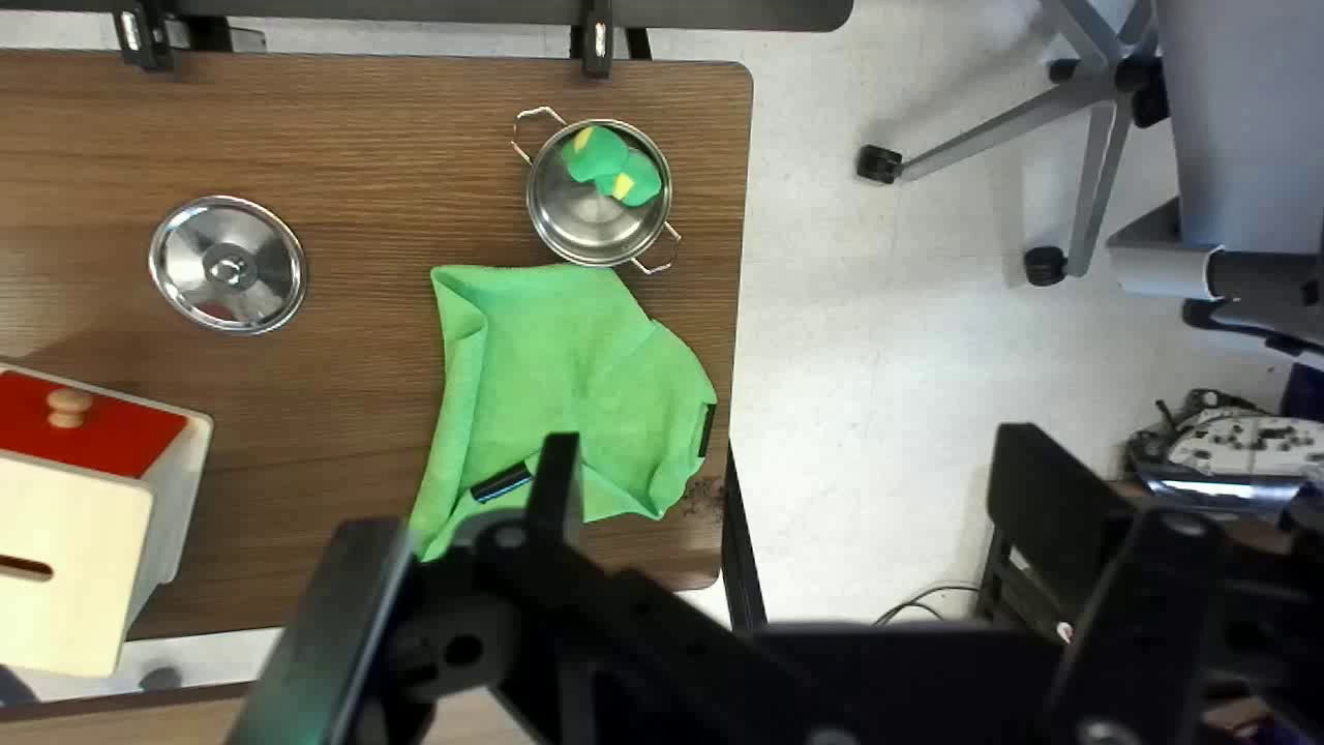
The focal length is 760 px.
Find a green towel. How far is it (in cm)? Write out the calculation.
Position in the image: (579, 383)
Edge pixels: (439, 413), (715, 408)
Size in pixels = √((715 − 439)² + (413 − 408)²) = 276 px
Real size ≈ 21.7 cm
Depth = focal length × real size / size in pixels = 760 × 21.7 / 276 = 59.8 cm
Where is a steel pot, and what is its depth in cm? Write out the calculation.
Position in the image: (584, 222)
Edge pixels: (592, 266), (606, 119)
Size in pixels = √((606 − 592)² + (266 − 119)²) = 148 px
Real size ≈ 10.4 cm
Depth = focal length × real size / size in pixels = 760 × 10.4 / 148 = 53.4 cm
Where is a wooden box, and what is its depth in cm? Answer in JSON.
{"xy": [72, 559], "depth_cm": 48.9}
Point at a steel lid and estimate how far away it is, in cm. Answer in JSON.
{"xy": [228, 267], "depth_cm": 52.3}
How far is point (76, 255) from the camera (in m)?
0.51
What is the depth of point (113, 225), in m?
0.51
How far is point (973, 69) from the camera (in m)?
1.25
